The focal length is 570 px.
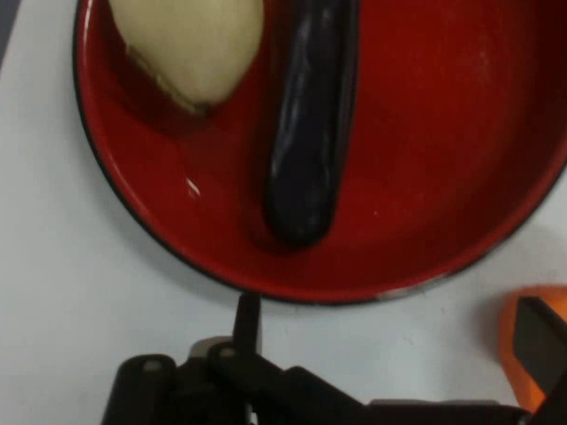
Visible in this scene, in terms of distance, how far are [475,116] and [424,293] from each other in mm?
94

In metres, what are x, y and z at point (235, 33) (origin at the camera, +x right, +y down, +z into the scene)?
(-0.021, -0.079, 0.252)

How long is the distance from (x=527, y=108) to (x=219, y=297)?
18.2cm

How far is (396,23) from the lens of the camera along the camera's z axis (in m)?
0.297

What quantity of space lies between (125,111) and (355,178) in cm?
12.1

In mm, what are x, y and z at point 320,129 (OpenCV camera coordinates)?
(17, -39, 264)

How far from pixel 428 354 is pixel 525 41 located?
0.164 meters

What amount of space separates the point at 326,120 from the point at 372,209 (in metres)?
0.057

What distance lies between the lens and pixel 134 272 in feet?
1.003

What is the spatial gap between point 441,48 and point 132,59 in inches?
6.07

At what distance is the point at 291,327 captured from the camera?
11.57 inches

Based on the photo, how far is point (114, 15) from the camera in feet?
0.813

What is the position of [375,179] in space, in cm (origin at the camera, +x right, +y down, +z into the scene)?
(4.8, -1.7, 29.5)

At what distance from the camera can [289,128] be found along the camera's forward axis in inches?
10.46

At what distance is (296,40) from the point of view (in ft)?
0.872

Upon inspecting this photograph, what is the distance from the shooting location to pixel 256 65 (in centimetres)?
29.9

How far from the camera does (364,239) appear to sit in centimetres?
29.0

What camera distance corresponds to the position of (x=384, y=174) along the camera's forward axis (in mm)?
294
